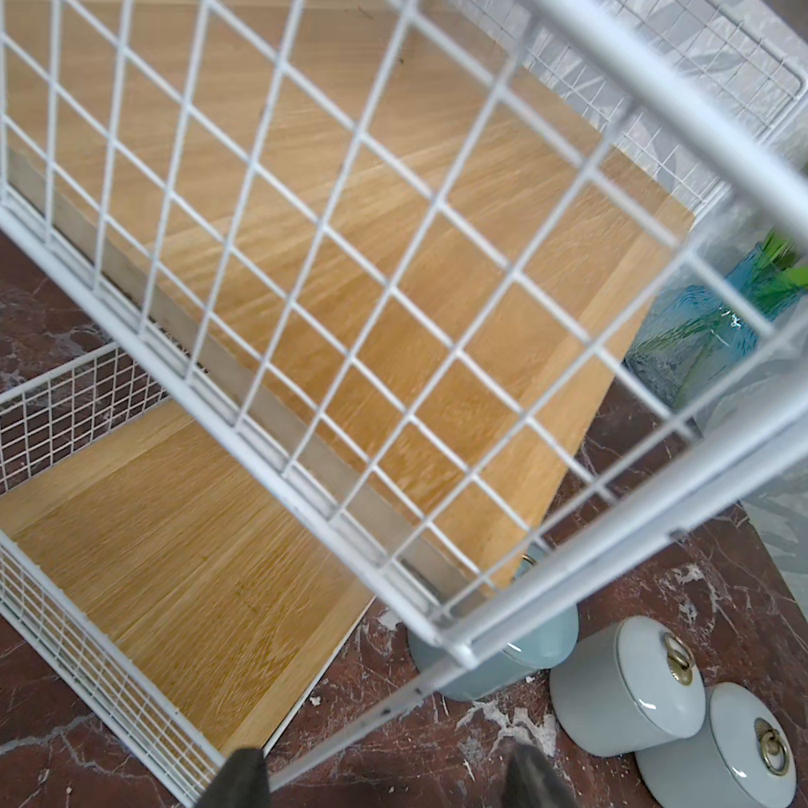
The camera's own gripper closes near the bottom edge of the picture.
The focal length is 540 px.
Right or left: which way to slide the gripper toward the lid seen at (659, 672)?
Right
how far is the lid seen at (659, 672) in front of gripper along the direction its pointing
19.3 centimeters
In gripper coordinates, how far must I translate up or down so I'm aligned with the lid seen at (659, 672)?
Down by 18.0 centimeters
